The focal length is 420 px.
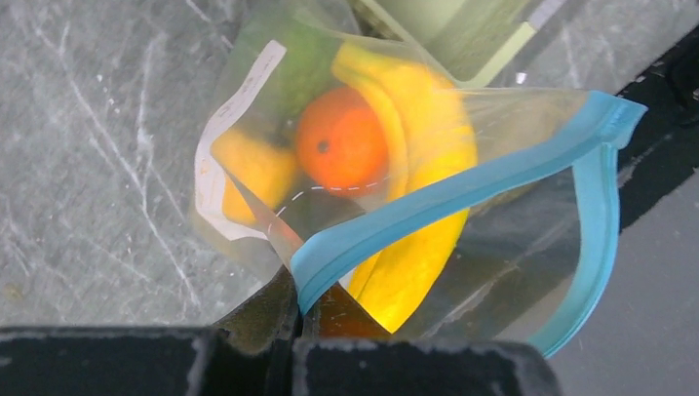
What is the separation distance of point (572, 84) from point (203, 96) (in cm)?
33.2

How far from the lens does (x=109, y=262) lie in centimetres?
38.8

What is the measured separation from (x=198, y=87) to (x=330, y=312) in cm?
32.4

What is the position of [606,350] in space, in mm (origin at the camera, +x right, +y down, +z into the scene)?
(280, 166, 465)

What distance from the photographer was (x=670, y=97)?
1.320 ft

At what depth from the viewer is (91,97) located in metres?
0.352

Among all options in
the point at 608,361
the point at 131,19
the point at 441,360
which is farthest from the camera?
the point at 608,361

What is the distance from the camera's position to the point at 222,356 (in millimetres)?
38

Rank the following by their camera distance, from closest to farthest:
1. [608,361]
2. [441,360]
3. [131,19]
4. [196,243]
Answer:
[441,360] < [131,19] < [196,243] < [608,361]

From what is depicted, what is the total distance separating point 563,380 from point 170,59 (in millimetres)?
518

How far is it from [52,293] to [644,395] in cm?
64.5

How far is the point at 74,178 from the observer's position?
366mm

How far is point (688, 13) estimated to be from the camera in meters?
0.390

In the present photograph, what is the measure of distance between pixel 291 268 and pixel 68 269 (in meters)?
0.372

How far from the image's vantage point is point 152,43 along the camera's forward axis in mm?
348

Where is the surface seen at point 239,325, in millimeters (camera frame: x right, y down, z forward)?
(-21, 25, 80)

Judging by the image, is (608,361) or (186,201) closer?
(186,201)

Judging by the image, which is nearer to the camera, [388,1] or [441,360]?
[441,360]

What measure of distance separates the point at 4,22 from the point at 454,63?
0.375m

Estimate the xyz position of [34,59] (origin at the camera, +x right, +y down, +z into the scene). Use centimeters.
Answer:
(-26.6, -11.7, 34.1)

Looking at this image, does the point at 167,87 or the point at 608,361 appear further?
the point at 608,361

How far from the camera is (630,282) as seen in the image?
1.465 feet

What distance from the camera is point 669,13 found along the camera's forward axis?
38.8 centimetres
